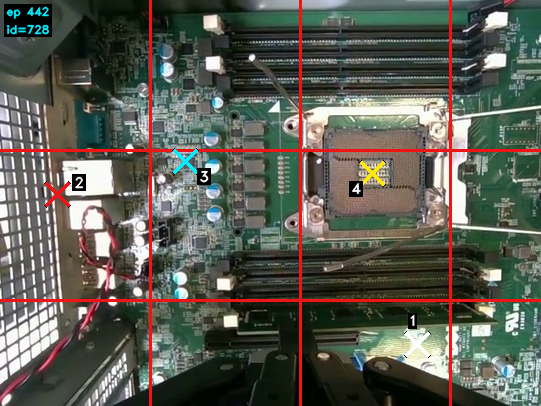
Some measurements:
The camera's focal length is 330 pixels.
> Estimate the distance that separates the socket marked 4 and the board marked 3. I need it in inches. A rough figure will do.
about 4 inches
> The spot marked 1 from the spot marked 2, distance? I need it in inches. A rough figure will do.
about 9 inches
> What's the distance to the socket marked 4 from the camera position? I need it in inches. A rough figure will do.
about 8 inches
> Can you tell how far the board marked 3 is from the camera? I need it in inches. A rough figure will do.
about 7 inches
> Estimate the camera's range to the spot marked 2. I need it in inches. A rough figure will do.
about 6 inches
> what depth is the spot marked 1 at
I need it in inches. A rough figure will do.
about 8 inches
